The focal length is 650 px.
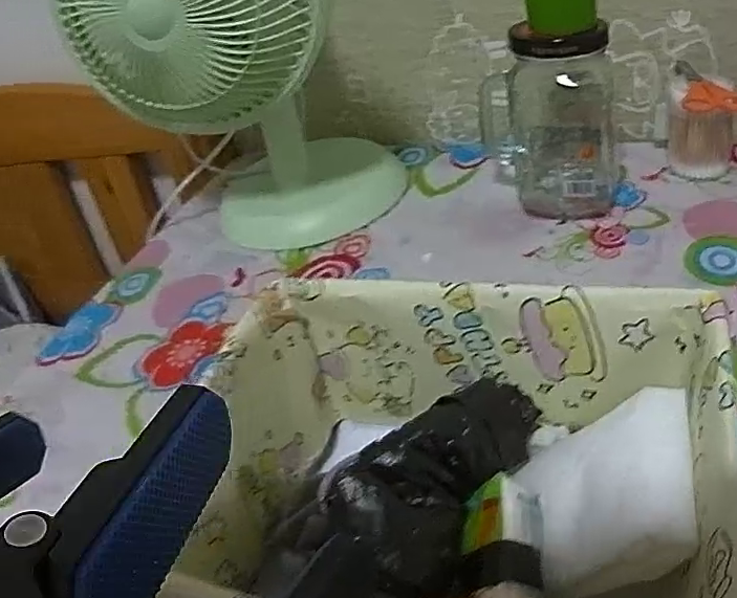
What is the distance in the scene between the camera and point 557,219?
465 millimetres

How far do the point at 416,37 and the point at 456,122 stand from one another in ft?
0.300

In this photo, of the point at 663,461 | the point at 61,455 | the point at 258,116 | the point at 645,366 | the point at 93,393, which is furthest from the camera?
the point at 258,116

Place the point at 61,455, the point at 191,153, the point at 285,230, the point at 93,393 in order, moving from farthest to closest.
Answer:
the point at 191,153
the point at 285,230
the point at 93,393
the point at 61,455

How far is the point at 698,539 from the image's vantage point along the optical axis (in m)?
0.172

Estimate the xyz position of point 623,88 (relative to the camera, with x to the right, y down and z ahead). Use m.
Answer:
(0.224, -0.186, 0.520)

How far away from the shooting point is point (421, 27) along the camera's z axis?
21.73 inches

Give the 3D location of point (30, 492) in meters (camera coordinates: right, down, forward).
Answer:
(-0.212, 0.124, 0.350)

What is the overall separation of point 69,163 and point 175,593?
766mm

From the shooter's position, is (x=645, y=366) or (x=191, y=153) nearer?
(x=645, y=366)

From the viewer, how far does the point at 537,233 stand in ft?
1.504

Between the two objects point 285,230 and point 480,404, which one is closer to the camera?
point 480,404

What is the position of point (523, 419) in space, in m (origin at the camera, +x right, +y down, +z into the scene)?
(0.061, 0.049, 0.252)

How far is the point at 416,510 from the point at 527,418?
66 millimetres

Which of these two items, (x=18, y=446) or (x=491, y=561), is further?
(x=491, y=561)

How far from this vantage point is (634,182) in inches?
18.96

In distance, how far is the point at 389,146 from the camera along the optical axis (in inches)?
25.10

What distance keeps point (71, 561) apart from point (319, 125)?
615 millimetres

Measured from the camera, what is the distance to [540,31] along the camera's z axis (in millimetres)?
394

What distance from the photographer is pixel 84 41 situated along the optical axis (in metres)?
0.415

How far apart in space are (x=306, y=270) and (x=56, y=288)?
662mm

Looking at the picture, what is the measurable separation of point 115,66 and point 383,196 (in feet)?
0.789

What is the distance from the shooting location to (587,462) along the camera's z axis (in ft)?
0.724
